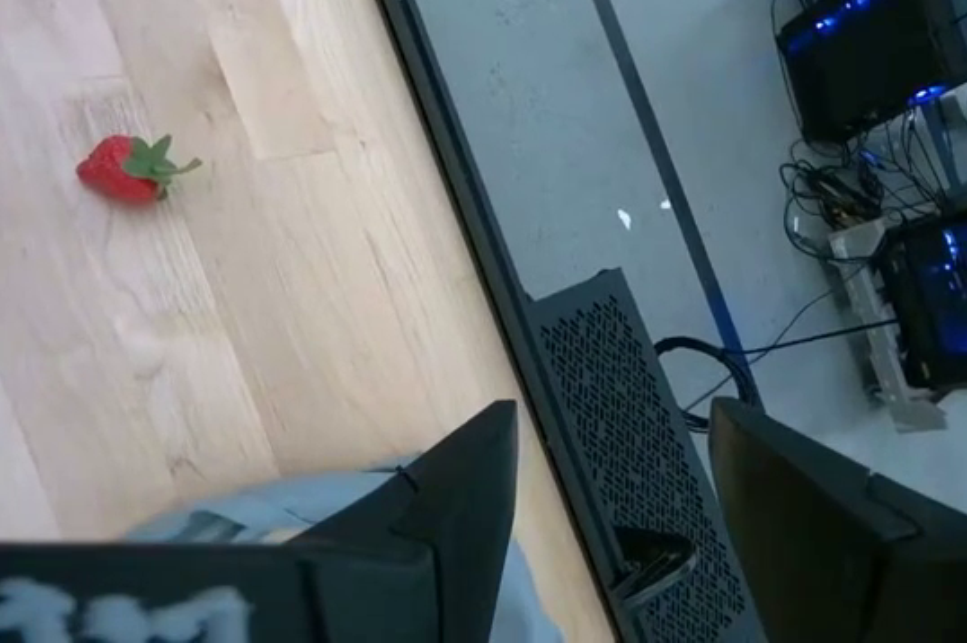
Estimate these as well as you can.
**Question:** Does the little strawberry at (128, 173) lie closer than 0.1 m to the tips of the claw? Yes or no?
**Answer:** No

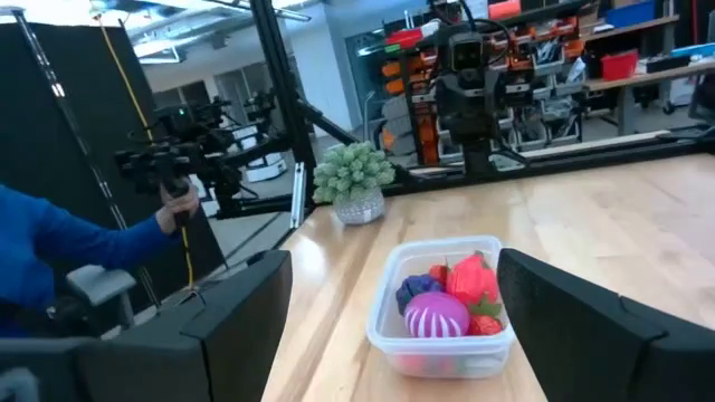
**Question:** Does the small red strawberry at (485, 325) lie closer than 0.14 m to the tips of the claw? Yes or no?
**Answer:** No

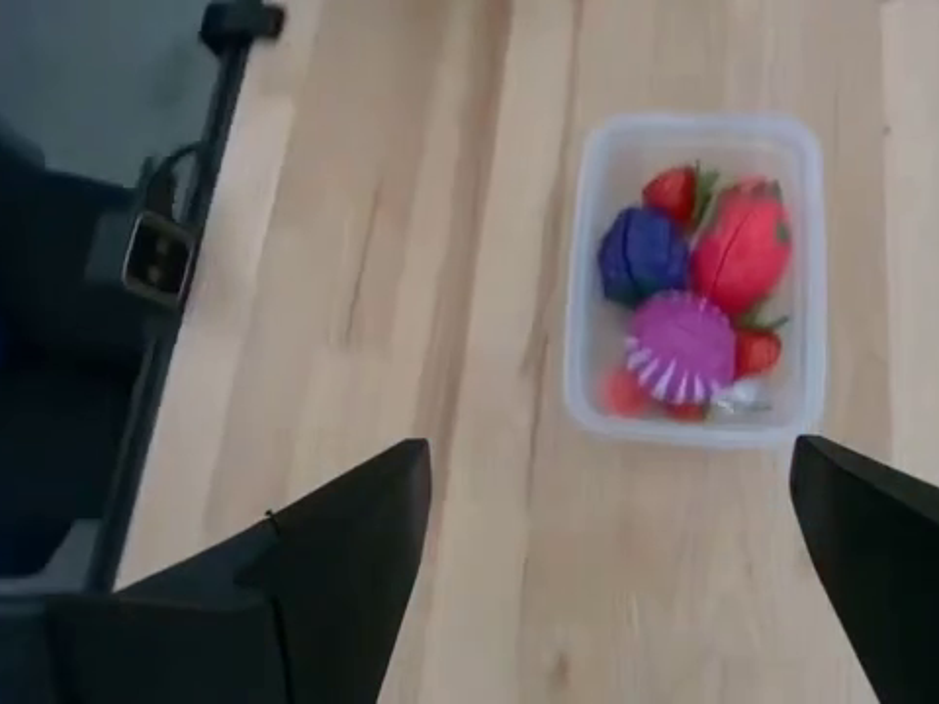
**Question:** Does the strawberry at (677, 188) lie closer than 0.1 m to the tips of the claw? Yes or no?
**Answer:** No

